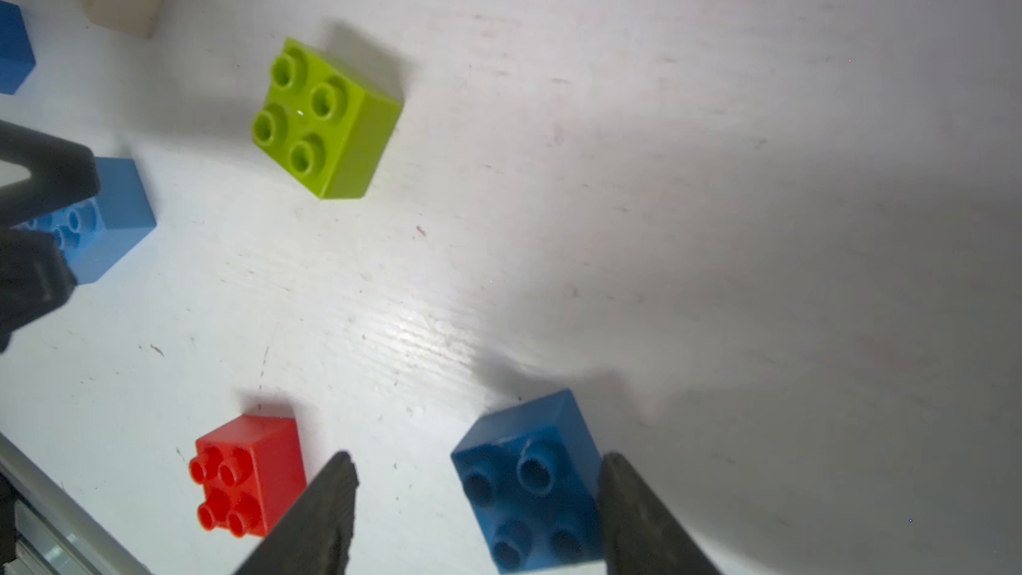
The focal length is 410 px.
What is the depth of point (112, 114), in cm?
18.3
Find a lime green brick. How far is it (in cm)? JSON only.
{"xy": [324, 123], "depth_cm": 11.0}
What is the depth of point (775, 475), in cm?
9.7
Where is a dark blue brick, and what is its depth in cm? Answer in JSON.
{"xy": [525, 460], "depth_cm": 9.6}
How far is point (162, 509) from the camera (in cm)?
19.9
